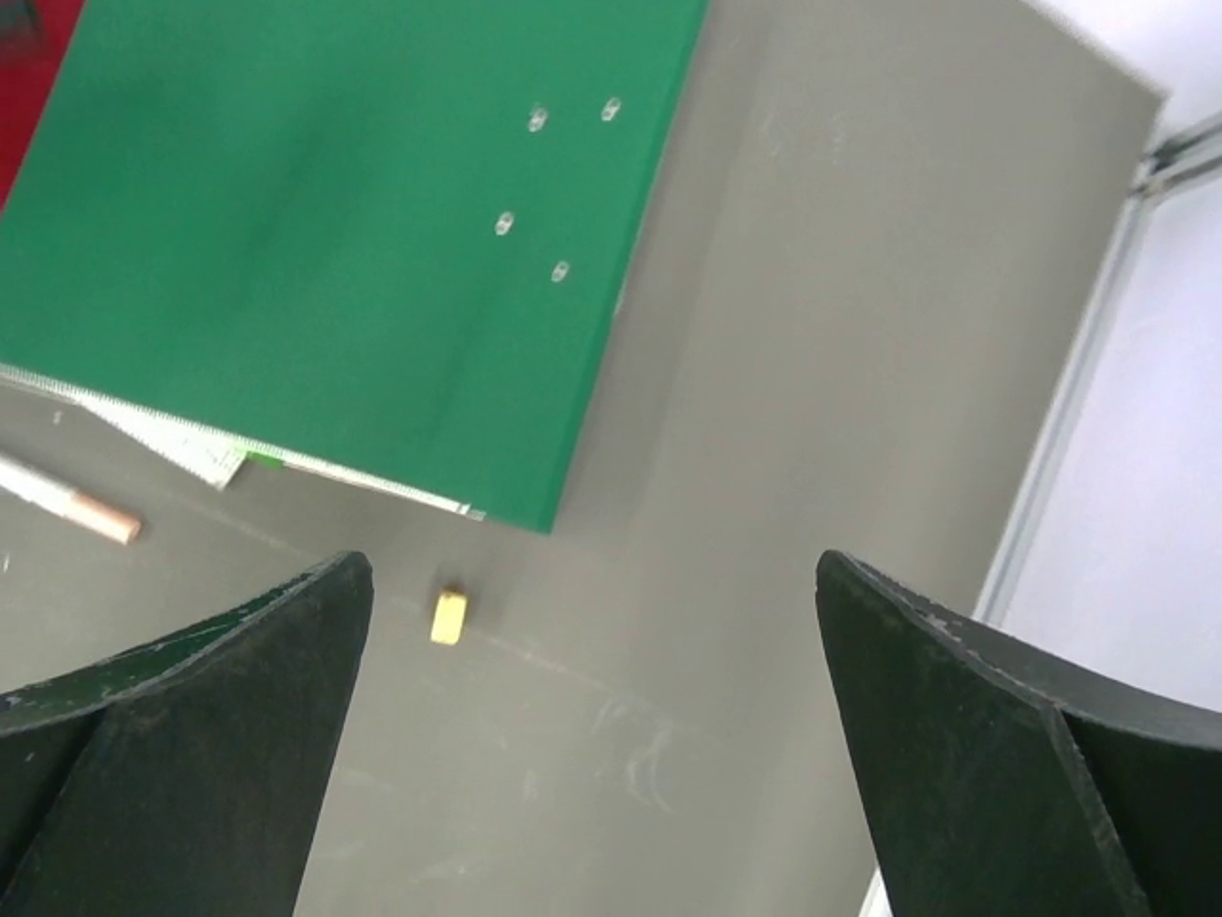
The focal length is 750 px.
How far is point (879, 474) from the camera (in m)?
0.453
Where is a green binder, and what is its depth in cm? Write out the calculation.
Position in the image: (312, 228)
Edge pixels: (53, 96), (626, 267)
Apparent size = √((626 - 53)² + (267 - 96)²) = 598 px
True size ≈ 28.0 cm
Distance = focal length · true size / apparent size = 750 · 28.0 / 598 = 35.1 cm
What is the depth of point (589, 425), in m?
0.415
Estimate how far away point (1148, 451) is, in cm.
46.6
